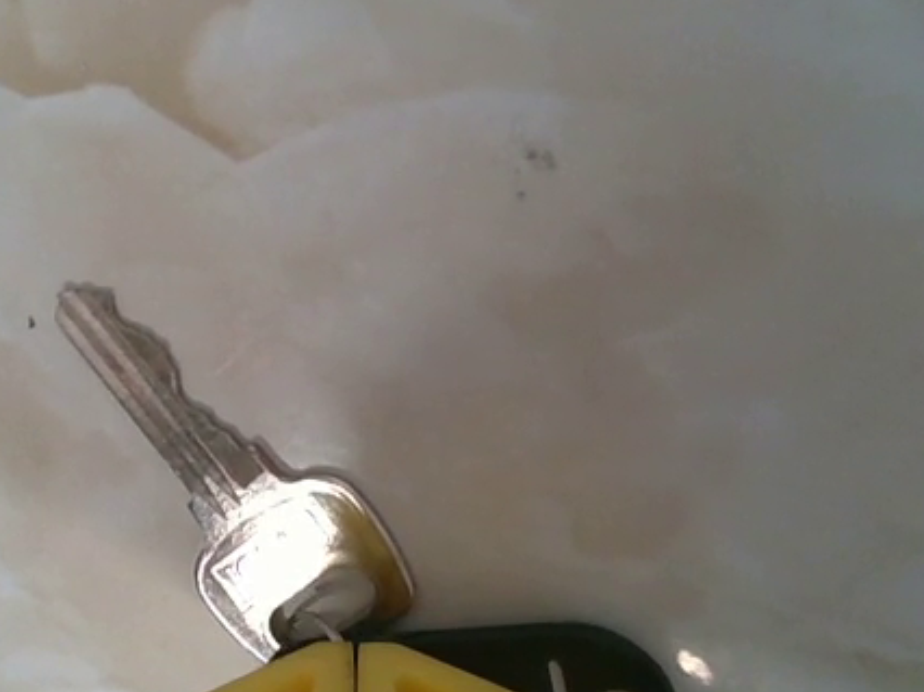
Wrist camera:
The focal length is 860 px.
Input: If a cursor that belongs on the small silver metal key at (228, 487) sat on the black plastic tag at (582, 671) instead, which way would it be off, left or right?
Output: right
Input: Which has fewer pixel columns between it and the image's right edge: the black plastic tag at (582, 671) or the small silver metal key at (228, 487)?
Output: the black plastic tag
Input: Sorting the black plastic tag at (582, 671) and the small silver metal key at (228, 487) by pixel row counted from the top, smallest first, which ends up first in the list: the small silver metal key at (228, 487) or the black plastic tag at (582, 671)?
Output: the small silver metal key
